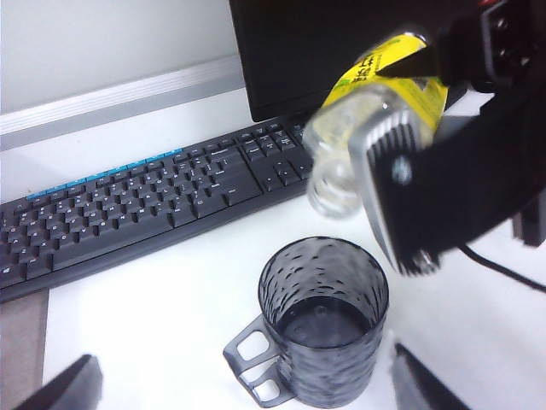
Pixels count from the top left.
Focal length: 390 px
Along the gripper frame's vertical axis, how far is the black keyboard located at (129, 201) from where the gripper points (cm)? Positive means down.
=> 11.8
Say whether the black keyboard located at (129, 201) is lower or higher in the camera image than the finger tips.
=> higher
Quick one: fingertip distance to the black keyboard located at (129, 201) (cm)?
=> 35.8
